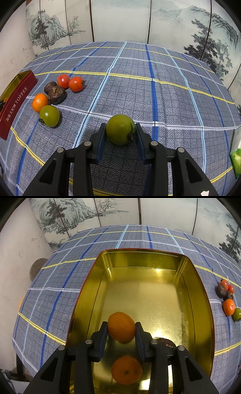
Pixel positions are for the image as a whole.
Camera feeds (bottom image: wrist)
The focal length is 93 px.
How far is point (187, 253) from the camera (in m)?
0.212
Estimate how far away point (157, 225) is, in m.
0.549
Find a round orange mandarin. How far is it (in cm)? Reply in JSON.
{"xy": [121, 327], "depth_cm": 9.9}
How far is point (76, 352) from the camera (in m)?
0.065
